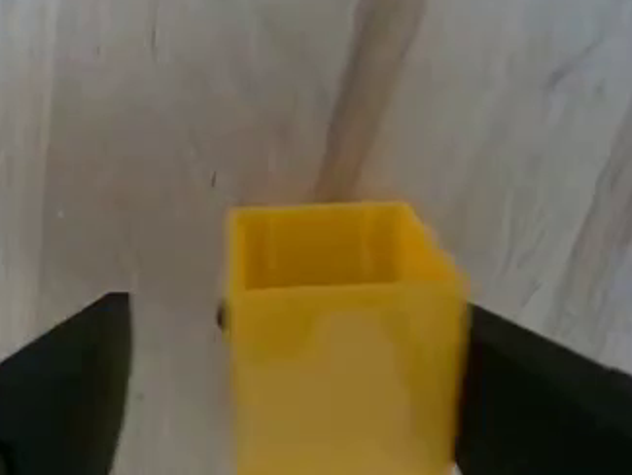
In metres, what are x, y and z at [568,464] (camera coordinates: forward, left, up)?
(0.074, -0.027, -0.024)

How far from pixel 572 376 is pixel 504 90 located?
0.05m

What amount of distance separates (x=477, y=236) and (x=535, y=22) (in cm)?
3.7

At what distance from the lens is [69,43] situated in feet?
0.31

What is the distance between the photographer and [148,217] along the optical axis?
108mm

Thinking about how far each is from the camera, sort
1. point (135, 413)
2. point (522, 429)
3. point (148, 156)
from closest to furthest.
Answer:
point (522, 429)
point (148, 156)
point (135, 413)

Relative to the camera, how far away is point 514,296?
0.12 metres

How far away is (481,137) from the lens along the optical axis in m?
0.11

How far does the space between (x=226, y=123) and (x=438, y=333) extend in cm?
4.7

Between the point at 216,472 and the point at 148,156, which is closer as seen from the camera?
the point at 148,156

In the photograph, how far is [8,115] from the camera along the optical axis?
97 mm

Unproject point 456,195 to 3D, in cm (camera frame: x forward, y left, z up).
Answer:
(11.3, -2.3, 0.7)

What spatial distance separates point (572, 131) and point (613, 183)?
0.041ft

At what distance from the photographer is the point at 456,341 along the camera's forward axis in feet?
0.29

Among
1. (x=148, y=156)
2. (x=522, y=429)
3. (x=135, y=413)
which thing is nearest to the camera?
(x=522, y=429)

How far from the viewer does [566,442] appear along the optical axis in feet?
0.24

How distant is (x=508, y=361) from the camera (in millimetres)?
84

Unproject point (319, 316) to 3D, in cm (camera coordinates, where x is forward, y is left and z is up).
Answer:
(8.2, 0.0, -1.0)

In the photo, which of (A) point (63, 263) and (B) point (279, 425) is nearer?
(B) point (279, 425)

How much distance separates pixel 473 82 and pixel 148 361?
77 mm

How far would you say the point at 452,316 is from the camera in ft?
0.28

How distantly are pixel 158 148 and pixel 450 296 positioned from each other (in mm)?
52
